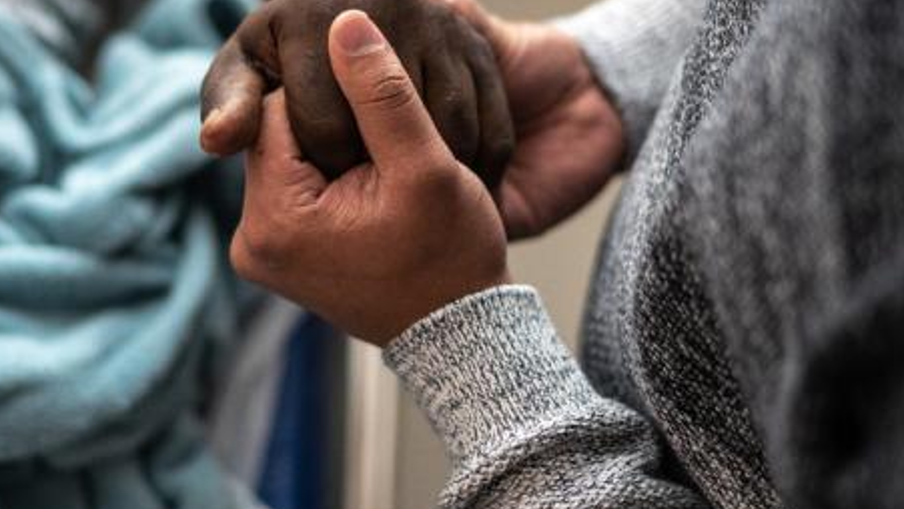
Taking the spot at column 774, row 179 as the closer one, how much farther is the ribbed sleeve cuff seen at column 488, row 371? Measure in metres. Just the number.
0.148
the depth at the spot at column 720, row 427? Measure in metres. Just the number.
0.704
Say the depth of the spot at column 874, row 101. Measure in metres. Just the number.
0.564
From the spot at column 720, row 427, how far is the ribbed sleeve cuff seen at column 488, row 371? Measure in metres. Just the number.
0.099
How far does the spot at column 870, row 349 lie from the point of view of this shot? Measure in metres. Just the number.
0.552
